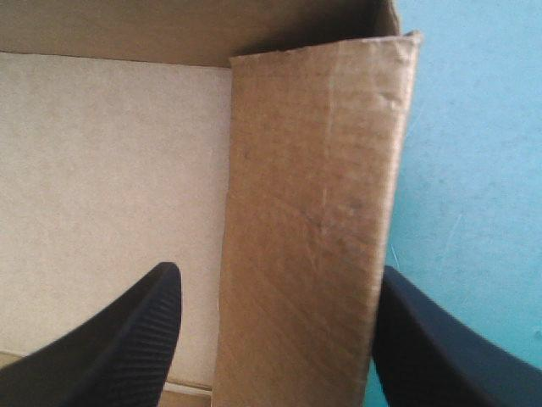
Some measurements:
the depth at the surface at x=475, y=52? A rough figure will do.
183 millimetres
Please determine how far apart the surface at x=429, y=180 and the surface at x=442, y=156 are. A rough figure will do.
12 millimetres
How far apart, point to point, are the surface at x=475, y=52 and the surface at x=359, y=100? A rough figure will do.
115 millimetres
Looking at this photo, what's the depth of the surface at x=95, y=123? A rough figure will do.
216 millimetres
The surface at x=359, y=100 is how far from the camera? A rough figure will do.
98 millimetres
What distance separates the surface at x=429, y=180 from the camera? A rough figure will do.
196 millimetres
